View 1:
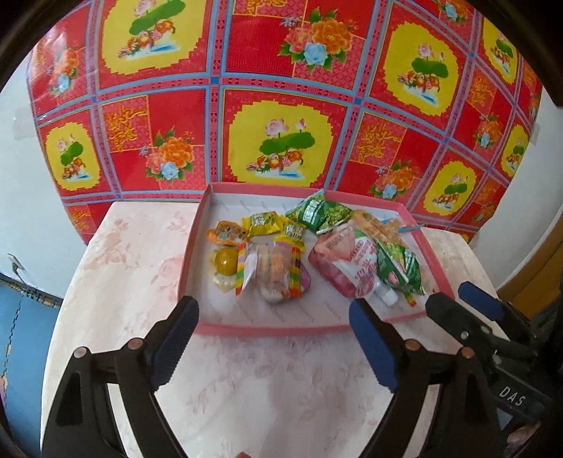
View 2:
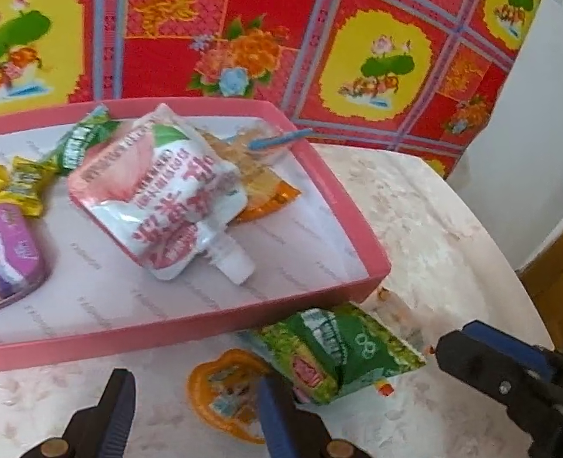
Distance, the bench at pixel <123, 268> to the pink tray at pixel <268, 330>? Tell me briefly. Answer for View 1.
6.3 in
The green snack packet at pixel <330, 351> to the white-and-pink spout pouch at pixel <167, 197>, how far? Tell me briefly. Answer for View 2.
About 3.9 in, straight-line.
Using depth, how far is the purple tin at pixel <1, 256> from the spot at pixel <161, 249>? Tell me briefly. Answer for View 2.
Roughly 3.1 in.
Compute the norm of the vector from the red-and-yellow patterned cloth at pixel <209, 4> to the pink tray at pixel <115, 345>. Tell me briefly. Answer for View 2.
~8.3 in
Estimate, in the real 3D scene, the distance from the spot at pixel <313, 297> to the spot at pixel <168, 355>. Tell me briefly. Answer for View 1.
roughly 5.8 in
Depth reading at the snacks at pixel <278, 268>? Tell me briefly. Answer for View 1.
It's 6.5 in away.
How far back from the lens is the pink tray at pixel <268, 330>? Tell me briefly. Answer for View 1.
Maybe 5.7 in.
